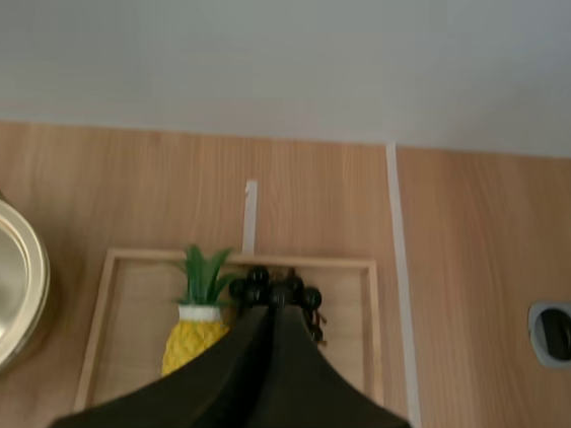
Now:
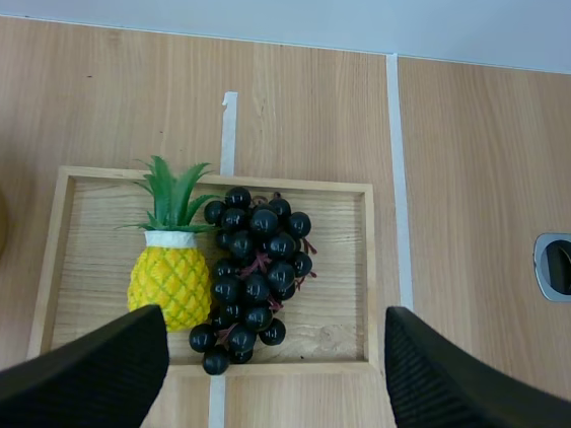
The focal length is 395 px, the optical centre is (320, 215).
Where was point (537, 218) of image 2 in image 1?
[528, 287]
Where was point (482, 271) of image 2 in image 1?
[479, 338]
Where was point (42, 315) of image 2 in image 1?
[87, 381]
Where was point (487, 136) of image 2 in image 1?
[478, 213]
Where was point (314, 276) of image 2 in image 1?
[325, 344]
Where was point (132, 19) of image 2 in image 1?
[171, 123]
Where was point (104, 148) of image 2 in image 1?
[144, 231]
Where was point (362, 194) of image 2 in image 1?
[367, 269]
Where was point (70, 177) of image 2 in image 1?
[116, 258]
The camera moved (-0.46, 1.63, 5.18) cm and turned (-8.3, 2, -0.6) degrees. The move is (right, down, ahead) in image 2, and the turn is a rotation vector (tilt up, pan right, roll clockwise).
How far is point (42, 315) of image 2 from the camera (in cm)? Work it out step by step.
Same point in image 1: (87, 381)
Lens distortion: small
Corrected for the turn = (87, 381) rotated by (8.3, -2, 0.6) degrees = (78, 317)
Shift in x = 78 - 42 = 36 px
Pixels from centre = 78 - 320 = -242 px
Depth = (focal length * move right - pixels from centre * move ahead) / shift = (395 * (-0.46) - (-242) * 5.18) / 36 = (-181.7 - (-1253.56)) / 36 = 1071.86 / 36 = 29.8 cm
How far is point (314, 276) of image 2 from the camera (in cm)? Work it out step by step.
Same point in image 1: (325, 344)
Lens distortion: small
Corrected for the turn = (325, 344) rotated by (8.3, -2, 0.6) degrees = (310, 283)
Shift in y = 283 - 276 = 7 px, too small to triangulate
Estimated depth: about 33.8 cm
